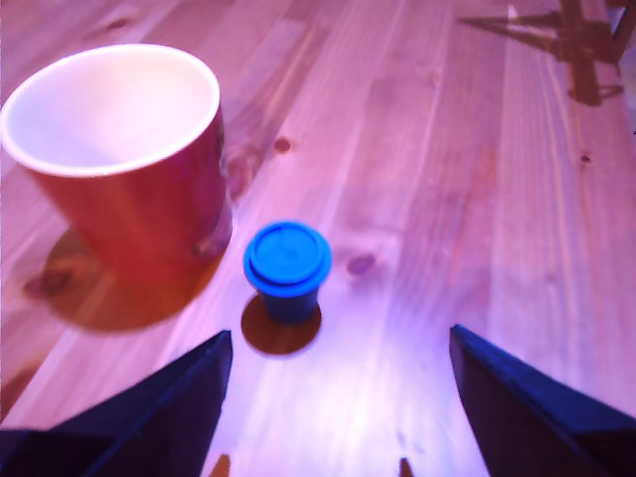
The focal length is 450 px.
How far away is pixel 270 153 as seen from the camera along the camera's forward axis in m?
0.281

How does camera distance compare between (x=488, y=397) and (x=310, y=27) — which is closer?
(x=488, y=397)

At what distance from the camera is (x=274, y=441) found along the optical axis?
17.8cm

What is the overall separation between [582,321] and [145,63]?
0.773ft

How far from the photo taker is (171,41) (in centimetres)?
35.5

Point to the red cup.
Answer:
(124, 159)

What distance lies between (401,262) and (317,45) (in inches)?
8.41

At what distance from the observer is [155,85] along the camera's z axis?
0.209 metres

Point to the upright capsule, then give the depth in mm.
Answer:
[287, 260], 178 mm

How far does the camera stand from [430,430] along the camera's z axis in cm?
18.3

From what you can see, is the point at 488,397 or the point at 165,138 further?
the point at 165,138

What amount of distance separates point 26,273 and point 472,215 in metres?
0.235

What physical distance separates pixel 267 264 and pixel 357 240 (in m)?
0.077

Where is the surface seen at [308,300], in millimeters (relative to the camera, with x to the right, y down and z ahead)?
(-5, 25, 189)

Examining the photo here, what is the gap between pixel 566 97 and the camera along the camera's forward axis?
0.324 meters

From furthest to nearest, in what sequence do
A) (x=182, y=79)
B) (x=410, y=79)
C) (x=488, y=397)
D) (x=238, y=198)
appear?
(x=410, y=79)
(x=238, y=198)
(x=182, y=79)
(x=488, y=397)

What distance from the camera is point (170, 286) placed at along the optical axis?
22.0 cm

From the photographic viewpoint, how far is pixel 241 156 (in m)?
0.278

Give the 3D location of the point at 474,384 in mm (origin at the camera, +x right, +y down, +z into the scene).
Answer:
(37, 34, 108)

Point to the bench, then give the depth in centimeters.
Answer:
(467, 199), 26.1 centimeters
